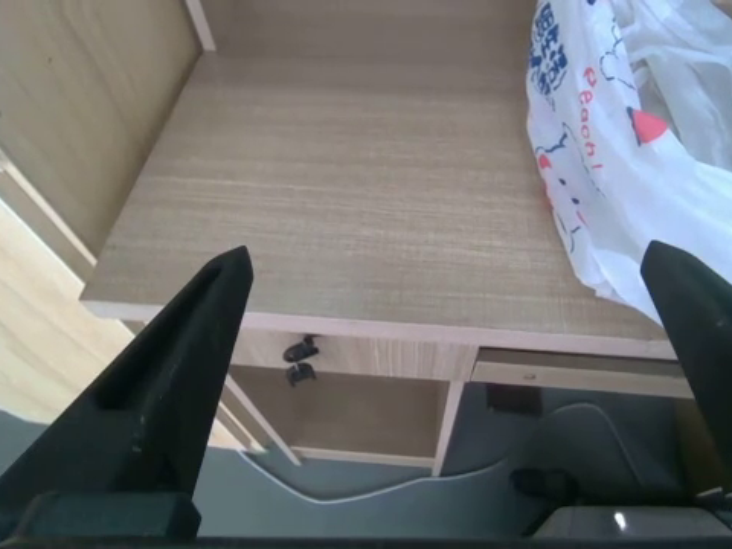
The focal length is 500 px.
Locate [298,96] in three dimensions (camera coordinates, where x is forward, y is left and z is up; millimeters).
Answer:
(494, 66, 170)

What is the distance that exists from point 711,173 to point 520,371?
227 mm

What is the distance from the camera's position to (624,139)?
30.2 cm

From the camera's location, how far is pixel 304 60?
52.5 cm

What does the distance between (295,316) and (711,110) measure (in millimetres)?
386

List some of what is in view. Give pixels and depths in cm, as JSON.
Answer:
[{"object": "bag", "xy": [674, 154], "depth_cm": 27.1}]

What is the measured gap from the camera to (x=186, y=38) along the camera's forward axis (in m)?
0.518

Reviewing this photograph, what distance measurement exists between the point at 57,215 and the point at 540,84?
0.387 metres

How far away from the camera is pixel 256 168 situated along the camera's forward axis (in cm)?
44.1

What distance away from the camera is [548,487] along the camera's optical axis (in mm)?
889

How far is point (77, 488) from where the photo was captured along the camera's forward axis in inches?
2.75

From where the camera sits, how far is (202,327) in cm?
9.9

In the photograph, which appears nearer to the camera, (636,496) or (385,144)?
(385,144)

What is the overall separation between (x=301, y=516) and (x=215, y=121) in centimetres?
71.2

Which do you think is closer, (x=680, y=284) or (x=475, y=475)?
(x=680, y=284)

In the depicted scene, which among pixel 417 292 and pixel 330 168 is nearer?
pixel 417 292

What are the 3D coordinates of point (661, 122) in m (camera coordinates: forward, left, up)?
(0.281, -0.168, 0.087)

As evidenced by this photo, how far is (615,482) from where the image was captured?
0.884m
